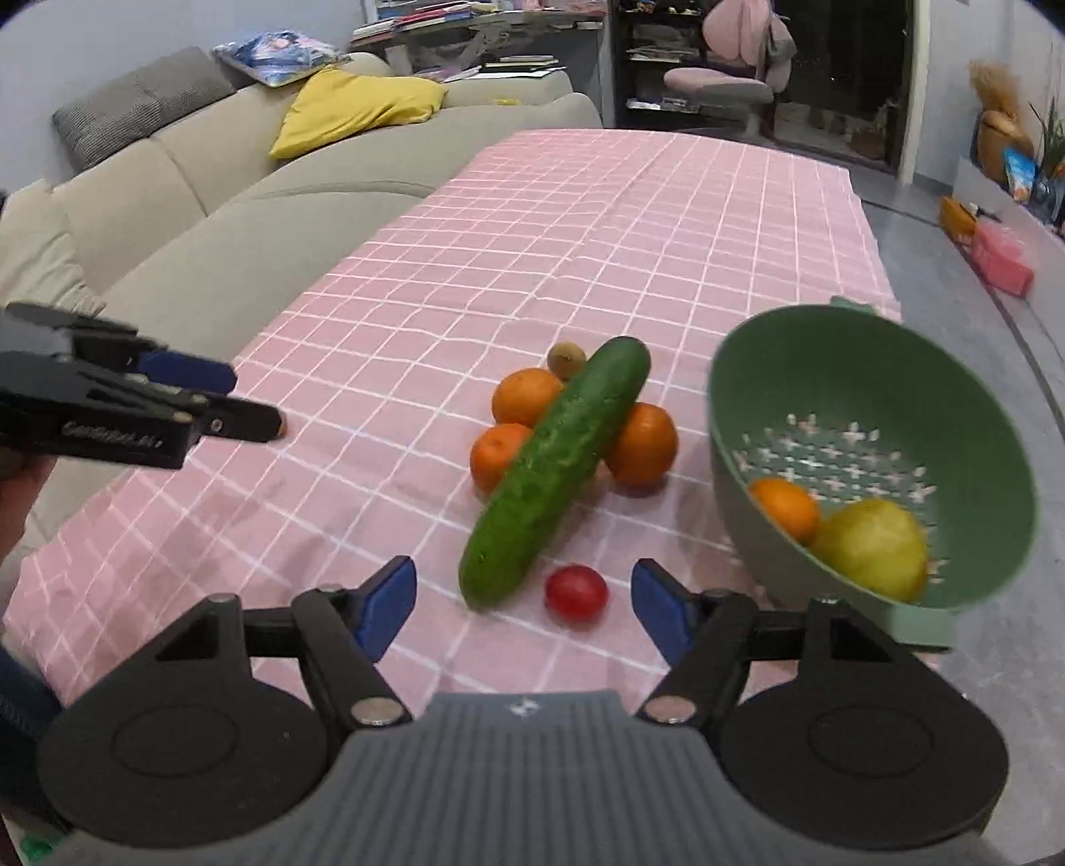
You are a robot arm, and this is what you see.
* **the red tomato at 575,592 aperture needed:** 3.3 centimetres
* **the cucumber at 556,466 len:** 16.7 centimetres
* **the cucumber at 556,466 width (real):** 3.8 centimetres
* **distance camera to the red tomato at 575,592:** 23.7 centimetres
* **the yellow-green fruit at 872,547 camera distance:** 18.8 centimetres
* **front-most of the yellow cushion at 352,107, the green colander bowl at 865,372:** the green colander bowl
